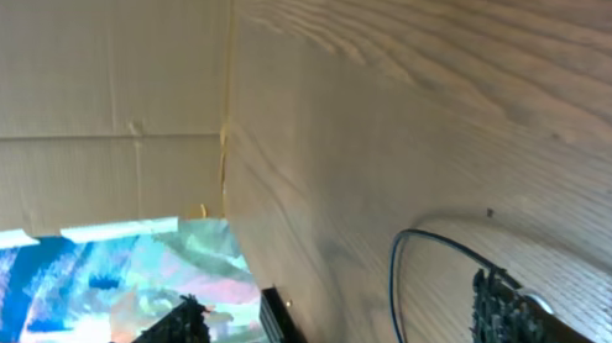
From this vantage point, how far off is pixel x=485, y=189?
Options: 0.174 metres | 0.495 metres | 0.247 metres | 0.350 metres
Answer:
0.247 metres
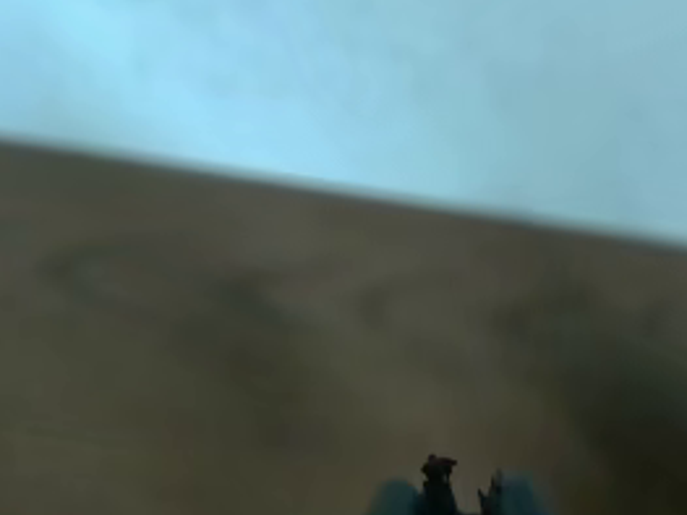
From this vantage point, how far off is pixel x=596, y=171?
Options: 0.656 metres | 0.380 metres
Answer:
0.656 metres
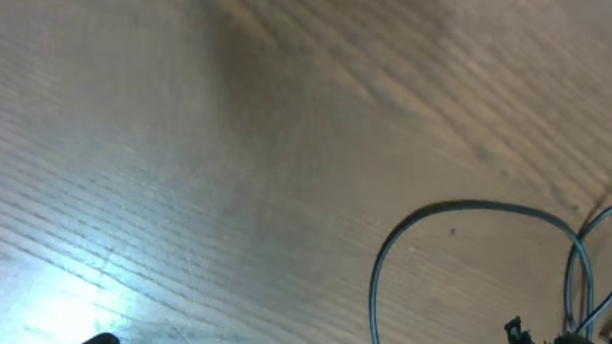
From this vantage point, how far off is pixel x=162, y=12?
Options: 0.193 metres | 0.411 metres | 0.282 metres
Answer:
0.282 metres
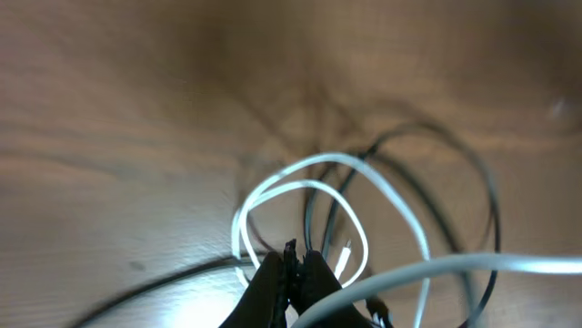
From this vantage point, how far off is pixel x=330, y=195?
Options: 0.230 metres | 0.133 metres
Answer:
0.230 metres
